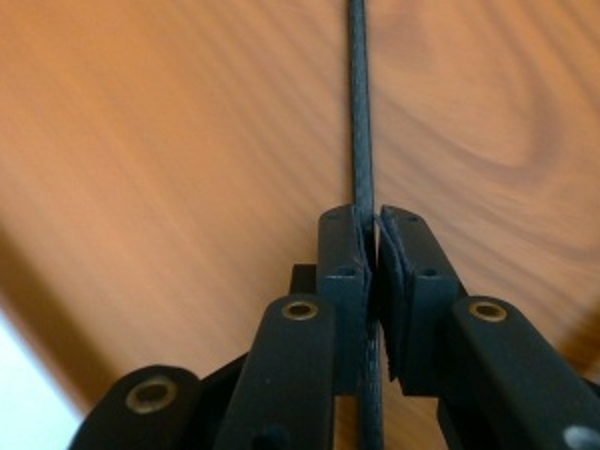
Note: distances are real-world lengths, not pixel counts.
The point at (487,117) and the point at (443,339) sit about 7.4cm from each other.
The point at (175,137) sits 11.7cm from the camera.
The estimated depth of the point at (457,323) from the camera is 6.7cm.
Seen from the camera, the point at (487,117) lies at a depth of 12.0cm.
